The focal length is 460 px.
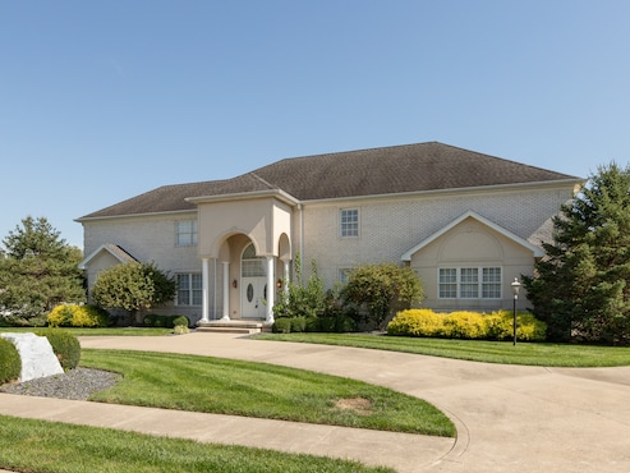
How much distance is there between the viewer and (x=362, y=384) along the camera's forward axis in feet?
30.9

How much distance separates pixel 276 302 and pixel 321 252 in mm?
3338

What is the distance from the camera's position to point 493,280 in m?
20.3

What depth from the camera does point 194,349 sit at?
49.1 feet

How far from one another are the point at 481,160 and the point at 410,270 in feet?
22.0

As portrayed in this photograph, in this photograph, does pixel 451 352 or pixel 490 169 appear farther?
pixel 490 169

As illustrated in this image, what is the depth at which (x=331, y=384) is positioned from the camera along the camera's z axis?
370 inches

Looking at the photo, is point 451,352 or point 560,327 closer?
point 451,352

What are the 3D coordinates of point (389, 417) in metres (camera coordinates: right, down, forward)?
(1.09, 2.68, 6.95)

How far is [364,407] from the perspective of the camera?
303 inches

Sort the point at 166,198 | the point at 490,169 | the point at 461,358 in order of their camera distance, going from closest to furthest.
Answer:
the point at 461,358, the point at 490,169, the point at 166,198

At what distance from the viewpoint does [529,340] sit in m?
17.3

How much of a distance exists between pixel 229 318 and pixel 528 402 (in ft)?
53.9

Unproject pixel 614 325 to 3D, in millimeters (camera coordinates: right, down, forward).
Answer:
(10141, 3029, 16479)

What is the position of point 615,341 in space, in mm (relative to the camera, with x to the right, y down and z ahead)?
(10360, 3657, 16764)

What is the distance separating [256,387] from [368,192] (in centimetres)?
1509

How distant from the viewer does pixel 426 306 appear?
2104cm

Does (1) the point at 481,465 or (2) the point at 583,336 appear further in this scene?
(2) the point at 583,336

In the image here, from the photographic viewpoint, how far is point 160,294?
23.9m

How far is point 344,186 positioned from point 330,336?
28.2 ft

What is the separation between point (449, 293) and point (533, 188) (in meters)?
5.61

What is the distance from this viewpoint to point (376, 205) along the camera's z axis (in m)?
22.6

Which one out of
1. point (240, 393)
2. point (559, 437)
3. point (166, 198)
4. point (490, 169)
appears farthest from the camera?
point (166, 198)
